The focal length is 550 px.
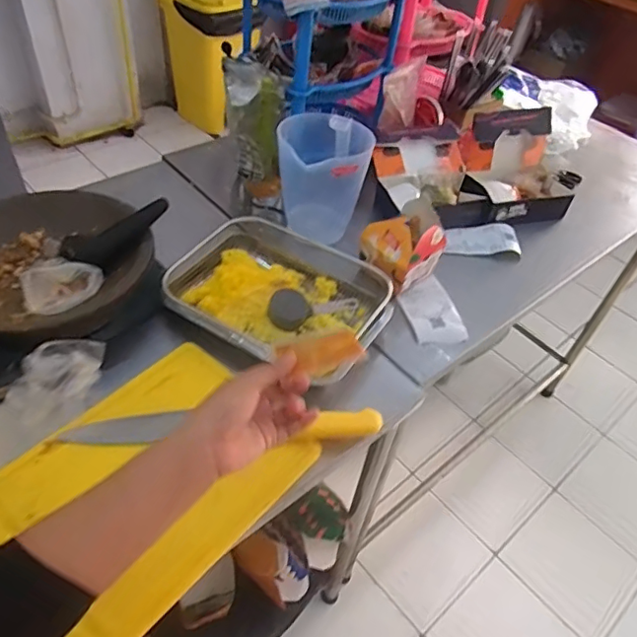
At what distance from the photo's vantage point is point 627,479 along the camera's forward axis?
1.784 meters

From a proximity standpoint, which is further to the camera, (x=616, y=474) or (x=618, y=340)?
(x=618, y=340)

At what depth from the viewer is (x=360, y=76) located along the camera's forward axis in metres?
1.054

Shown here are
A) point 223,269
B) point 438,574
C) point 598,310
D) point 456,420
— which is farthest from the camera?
point 456,420

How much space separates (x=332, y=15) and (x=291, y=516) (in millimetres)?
914

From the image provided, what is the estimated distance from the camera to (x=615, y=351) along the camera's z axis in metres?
2.079

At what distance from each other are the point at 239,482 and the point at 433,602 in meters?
1.069

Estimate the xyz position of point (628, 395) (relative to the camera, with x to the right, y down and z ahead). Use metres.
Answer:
(1.135, 0.283, 2.020)

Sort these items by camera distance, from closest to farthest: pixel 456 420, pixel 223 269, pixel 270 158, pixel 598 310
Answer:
1. pixel 223 269
2. pixel 270 158
3. pixel 598 310
4. pixel 456 420

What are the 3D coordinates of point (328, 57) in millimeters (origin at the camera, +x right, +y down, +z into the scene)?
(22, -546, 1156)

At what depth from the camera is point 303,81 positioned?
982 mm

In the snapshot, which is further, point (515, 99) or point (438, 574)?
point (438, 574)

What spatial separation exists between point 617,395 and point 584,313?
54.2 cm

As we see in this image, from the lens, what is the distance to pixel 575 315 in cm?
167.3

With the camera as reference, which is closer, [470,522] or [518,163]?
[518,163]

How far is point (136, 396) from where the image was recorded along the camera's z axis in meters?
0.703

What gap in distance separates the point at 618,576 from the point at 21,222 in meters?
1.692

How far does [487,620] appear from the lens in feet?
4.663

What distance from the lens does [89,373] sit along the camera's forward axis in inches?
26.92

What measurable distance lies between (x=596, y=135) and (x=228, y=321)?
1126mm

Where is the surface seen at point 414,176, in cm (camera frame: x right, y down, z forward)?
(18.2, -27.0, 104.7)

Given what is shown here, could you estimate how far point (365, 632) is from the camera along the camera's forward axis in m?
1.372

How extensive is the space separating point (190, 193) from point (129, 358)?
0.503 metres
